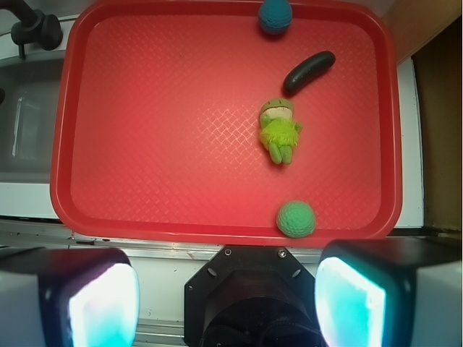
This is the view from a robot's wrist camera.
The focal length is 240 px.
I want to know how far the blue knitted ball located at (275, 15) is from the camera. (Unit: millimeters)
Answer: The distance from the camera to the blue knitted ball located at (275, 15) is 272 millimeters.
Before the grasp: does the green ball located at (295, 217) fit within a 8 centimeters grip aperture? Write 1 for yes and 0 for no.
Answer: 1
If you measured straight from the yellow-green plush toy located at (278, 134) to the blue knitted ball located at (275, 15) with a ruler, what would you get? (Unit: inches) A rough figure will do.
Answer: As the crow flies, the yellow-green plush toy located at (278, 134) to the blue knitted ball located at (275, 15) is 6 inches.
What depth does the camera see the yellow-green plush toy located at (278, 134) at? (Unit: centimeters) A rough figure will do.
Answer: Measured from the camera, the yellow-green plush toy located at (278, 134) is 25 centimeters away.
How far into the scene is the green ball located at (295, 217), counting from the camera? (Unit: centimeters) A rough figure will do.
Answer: The distance between the lens and the green ball located at (295, 217) is 25 centimeters.
